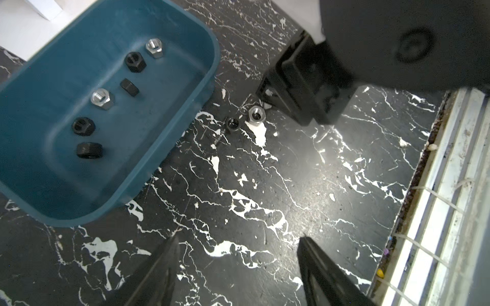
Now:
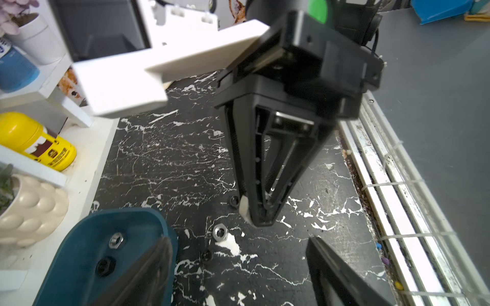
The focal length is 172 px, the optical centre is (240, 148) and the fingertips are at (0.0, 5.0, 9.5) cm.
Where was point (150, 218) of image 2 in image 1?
[200, 49]
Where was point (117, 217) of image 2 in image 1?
[169, 19]
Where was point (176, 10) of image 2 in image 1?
out of view
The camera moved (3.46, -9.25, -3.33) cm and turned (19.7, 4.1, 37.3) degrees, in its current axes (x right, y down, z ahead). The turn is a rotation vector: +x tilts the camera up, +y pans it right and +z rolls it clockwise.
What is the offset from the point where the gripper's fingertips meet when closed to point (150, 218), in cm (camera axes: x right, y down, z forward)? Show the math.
Same point in image 1: (200, 49)
Lens distortion: small, but non-square pixels can throw off triangulation
Depth ~ 27.7 cm
Right of the camera ~ -14.4 cm
Down from the camera ~ 10.6 cm
From the fingertips = (right, down, depth) - fingertips = (-14.4, 10.6, 27.7) - (0.0, 5.0, 9.5) = (-14.4, 5.6, 18.2) cm
Between the fingers? no
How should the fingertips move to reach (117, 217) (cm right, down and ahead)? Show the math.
Same point in image 1: (169, 19)
Lens distortion: small, but non-square pixels can throw off triangulation
Depth ~ 27.4 cm
Right of the camera ~ -19.5 cm
Down from the camera ~ 10.4 cm
From the fingertips = (right, down, depth) - fingertips = (-19.5, 10.4, 27.4) - (0.0, 5.0, 9.5) = (-19.5, 5.4, 17.9) cm
Between the fingers? no
